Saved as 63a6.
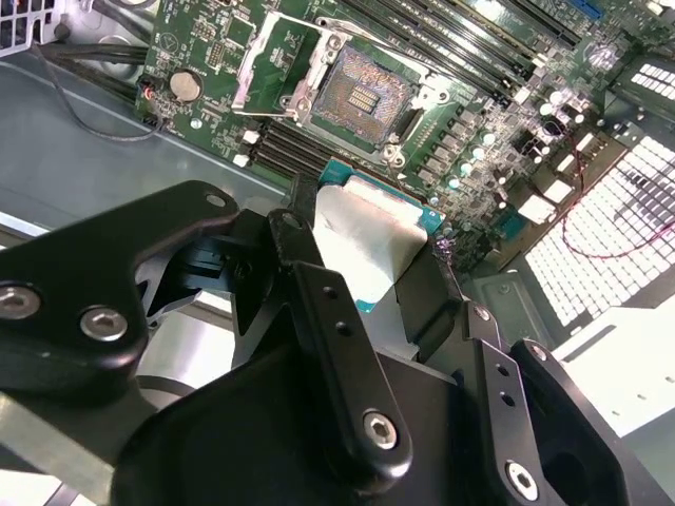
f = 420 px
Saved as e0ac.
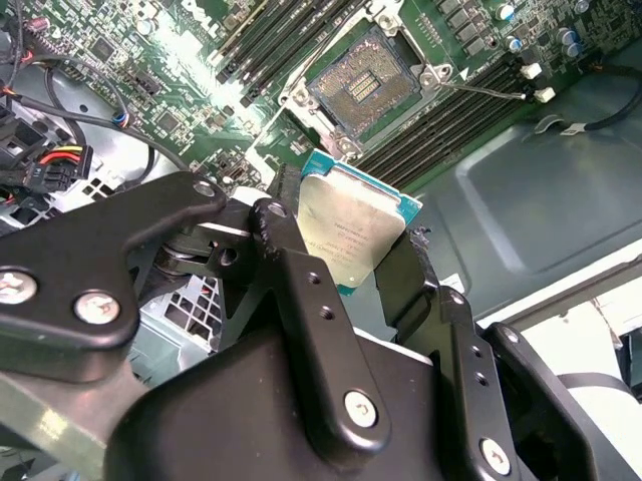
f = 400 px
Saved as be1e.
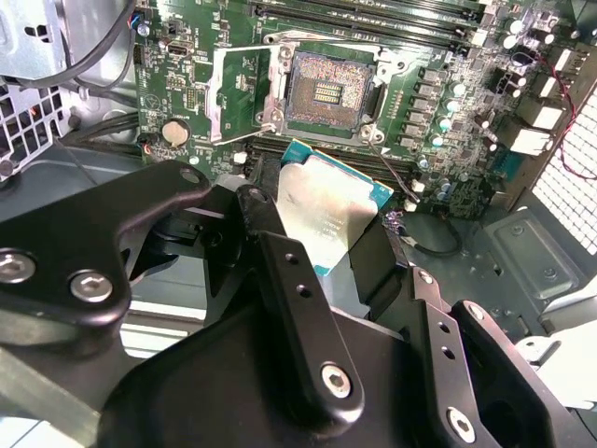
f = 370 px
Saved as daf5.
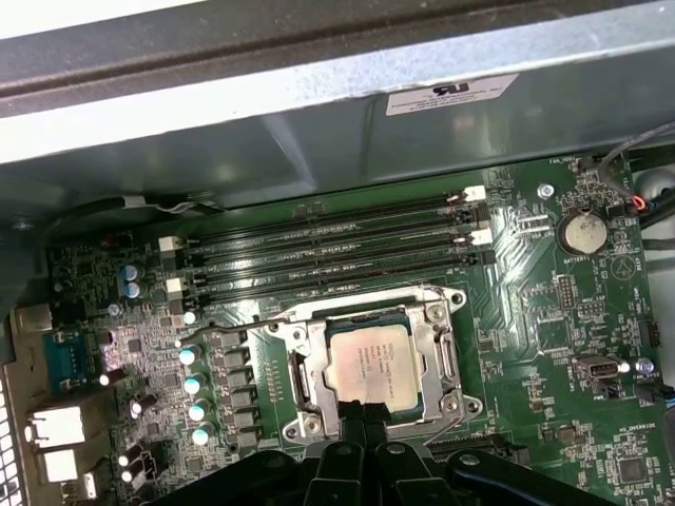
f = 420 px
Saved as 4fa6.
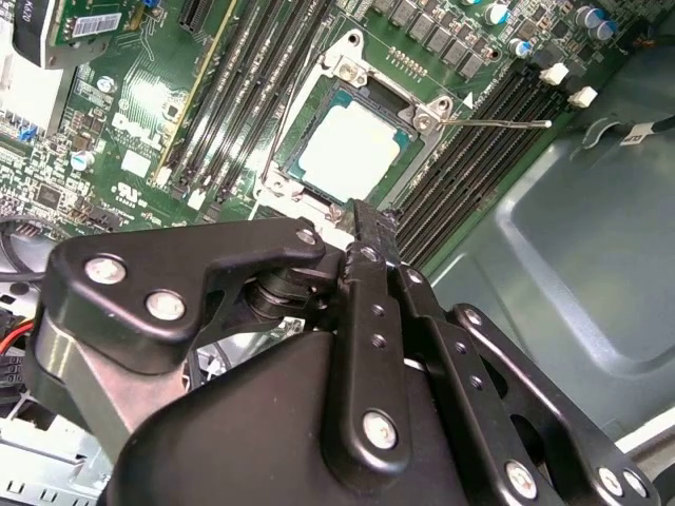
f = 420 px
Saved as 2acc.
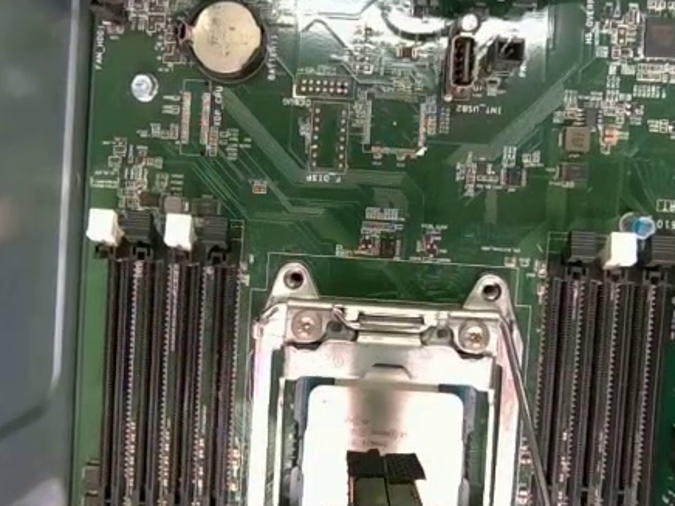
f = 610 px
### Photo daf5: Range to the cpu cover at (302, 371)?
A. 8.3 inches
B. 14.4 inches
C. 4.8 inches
A. 8.3 inches

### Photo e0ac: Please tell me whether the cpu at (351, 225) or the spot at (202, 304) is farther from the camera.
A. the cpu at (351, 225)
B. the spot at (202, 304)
B. the spot at (202, 304)

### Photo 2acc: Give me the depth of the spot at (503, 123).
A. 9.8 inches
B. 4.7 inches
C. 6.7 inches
C. 6.7 inches

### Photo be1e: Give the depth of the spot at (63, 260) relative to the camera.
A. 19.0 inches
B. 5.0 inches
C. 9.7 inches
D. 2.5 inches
D. 2.5 inches

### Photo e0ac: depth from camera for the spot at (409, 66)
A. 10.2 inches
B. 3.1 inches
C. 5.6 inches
A. 10.2 inches

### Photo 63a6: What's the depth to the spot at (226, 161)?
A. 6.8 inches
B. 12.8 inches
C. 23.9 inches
B. 12.8 inches

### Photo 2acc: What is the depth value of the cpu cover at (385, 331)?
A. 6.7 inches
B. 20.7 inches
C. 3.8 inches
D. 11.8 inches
A. 6.7 inches

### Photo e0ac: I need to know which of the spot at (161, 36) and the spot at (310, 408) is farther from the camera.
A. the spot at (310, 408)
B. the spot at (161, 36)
B. the spot at (161, 36)

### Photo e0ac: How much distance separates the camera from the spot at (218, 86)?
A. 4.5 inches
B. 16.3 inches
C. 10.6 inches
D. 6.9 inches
C. 10.6 inches

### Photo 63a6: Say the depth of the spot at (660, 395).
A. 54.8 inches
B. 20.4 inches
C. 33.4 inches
B. 20.4 inches

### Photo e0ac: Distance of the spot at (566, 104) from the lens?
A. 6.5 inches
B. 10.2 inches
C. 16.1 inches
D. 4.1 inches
B. 10.2 inches

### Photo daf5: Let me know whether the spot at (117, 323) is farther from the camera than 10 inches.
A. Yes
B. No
B. No

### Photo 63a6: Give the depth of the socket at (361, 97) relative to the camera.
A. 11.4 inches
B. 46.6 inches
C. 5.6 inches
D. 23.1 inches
A. 11.4 inches

